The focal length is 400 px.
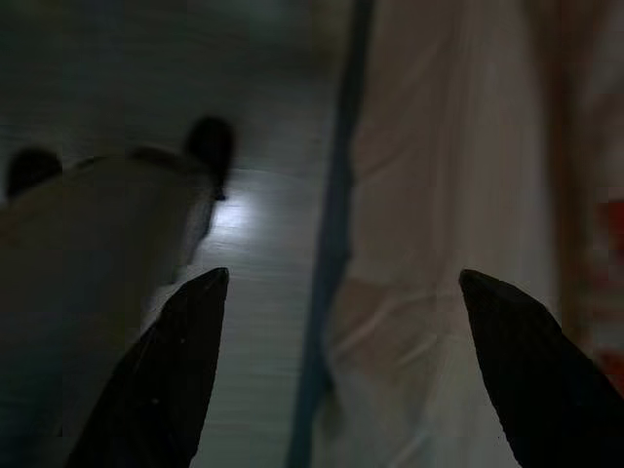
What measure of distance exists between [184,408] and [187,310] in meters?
0.020

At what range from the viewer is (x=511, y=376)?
86 millimetres

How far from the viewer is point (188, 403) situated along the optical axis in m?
0.079

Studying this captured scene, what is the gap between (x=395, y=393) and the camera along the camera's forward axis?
0.269 m

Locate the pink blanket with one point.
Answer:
(439, 245)

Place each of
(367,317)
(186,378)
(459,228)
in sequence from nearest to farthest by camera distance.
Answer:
(186,378) → (459,228) → (367,317)

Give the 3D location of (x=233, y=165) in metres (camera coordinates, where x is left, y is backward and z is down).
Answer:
(0.109, -0.547, -0.089)

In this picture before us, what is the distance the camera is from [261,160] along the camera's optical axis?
1.845 feet

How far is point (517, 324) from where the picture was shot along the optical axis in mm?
84

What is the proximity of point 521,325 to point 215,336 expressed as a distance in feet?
0.232

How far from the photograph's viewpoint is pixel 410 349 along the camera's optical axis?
27.0 cm

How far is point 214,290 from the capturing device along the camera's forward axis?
103 mm

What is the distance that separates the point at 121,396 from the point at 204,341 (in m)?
0.024

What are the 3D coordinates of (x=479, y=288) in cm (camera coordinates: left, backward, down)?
(-4.3, -10.0, 1.5)

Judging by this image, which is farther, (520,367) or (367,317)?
(367,317)

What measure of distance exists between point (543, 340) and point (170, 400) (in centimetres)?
7.3

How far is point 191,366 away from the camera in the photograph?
0.272 ft

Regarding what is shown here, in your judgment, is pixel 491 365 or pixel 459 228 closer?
pixel 491 365
